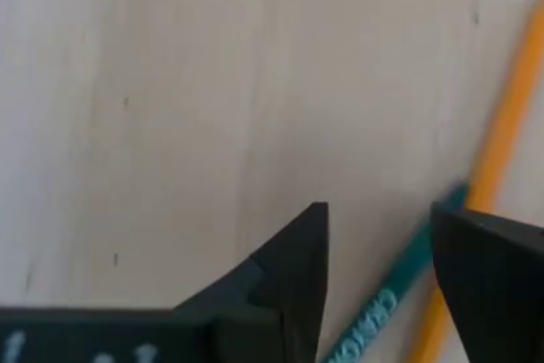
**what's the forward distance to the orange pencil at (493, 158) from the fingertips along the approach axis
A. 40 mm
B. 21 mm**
B

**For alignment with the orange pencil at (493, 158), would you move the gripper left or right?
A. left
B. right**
B

